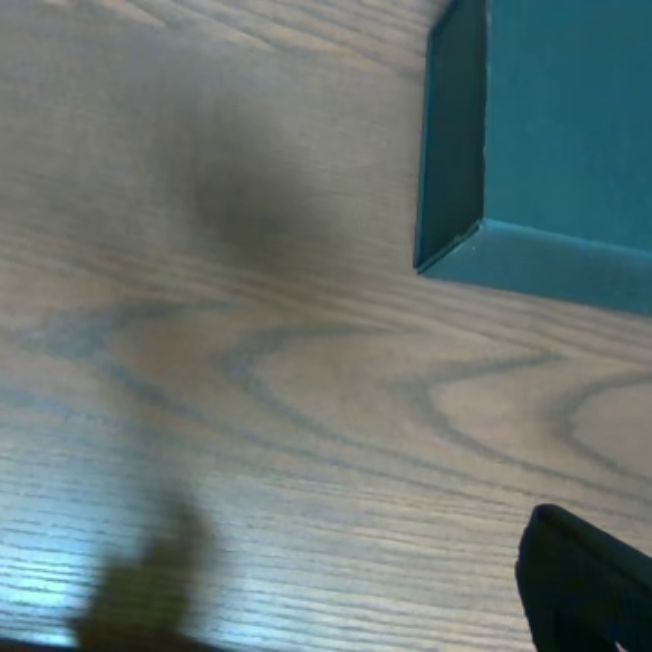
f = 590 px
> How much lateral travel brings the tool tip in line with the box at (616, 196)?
19.7 cm right
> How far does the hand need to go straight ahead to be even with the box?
approximately 23.7 cm
